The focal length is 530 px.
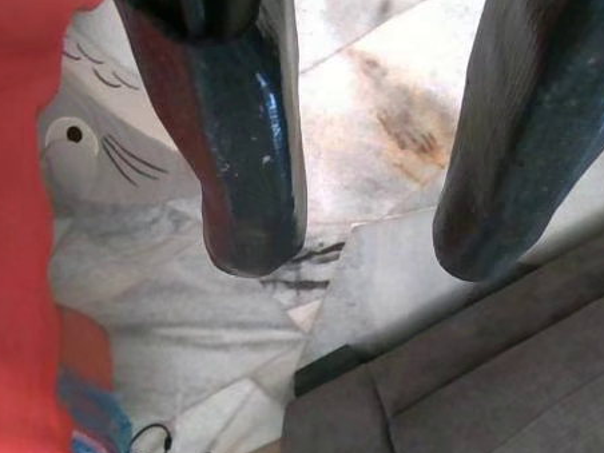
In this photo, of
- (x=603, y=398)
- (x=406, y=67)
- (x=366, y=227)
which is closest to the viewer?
(x=603, y=398)

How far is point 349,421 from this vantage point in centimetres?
83.2

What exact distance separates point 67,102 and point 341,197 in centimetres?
41.4

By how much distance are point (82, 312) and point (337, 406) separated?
0.449m

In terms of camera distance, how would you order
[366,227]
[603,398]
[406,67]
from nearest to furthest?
[603,398]
[406,67]
[366,227]

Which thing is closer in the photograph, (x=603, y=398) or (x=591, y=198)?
(x=603, y=398)

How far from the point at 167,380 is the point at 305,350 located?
0.854 feet

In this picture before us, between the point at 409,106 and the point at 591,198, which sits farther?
the point at 591,198

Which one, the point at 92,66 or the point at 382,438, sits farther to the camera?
the point at 382,438

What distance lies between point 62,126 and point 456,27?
532mm

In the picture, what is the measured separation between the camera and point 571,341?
72.1 cm

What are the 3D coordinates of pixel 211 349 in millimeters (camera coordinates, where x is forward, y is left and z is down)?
(948, 163, 224)

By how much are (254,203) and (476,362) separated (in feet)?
2.662

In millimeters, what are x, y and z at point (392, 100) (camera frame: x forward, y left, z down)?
(781, -134, -184)

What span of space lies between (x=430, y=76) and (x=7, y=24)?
0.542 meters

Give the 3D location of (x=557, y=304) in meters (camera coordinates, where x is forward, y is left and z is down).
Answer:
(0.811, -0.409, 0.124)

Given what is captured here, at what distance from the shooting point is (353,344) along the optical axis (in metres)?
1.005

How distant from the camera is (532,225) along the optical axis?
0.076 m

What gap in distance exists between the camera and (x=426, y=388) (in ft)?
2.666

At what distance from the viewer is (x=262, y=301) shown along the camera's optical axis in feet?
3.006

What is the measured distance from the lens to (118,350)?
0.914 metres

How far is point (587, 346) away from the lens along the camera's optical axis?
2.293 feet

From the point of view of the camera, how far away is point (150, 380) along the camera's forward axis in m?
0.958
